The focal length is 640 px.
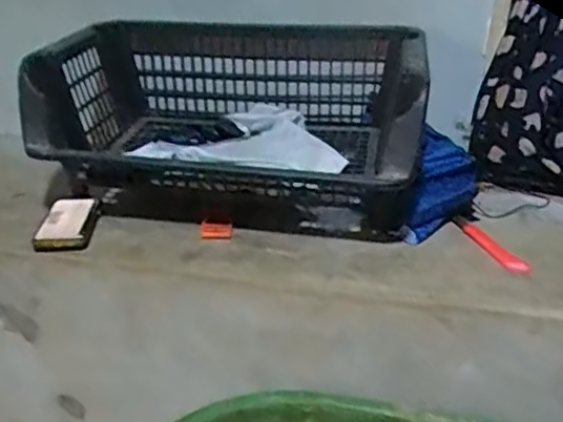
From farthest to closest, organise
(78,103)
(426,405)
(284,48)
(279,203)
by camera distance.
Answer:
1. (284,48)
2. (78,103)
3. (279,203)
4. (426,405)

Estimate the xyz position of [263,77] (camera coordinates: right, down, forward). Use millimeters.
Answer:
(-35, -257, 1222)

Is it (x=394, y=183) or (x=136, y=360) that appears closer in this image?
(x=394, y=183)

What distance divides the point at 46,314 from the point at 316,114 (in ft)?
1.973

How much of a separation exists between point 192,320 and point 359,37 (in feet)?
1.936

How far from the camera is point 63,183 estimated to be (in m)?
1.178

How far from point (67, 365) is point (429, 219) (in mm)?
632

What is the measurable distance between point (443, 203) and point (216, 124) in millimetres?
433

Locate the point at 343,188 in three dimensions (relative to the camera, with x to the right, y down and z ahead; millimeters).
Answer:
(94, -34, 953)

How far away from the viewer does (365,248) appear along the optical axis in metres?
0.965

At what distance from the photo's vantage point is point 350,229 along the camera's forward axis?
1.023 meters

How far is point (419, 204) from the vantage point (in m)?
1.014

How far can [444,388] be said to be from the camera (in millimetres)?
863

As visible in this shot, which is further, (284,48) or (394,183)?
(284,48)

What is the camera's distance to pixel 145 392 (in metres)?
1.028

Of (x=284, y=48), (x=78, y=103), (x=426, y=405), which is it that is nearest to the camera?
(x=426, y=405)

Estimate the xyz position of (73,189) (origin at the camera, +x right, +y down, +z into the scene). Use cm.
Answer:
(-38.5, -4.0, 117.1)

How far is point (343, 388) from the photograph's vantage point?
0.908 metres

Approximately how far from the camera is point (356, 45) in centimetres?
117.4

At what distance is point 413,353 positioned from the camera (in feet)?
2.837

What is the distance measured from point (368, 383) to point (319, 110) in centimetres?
54.4

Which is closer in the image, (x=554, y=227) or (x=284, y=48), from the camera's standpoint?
(x=554, y=227)

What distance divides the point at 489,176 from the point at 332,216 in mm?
378
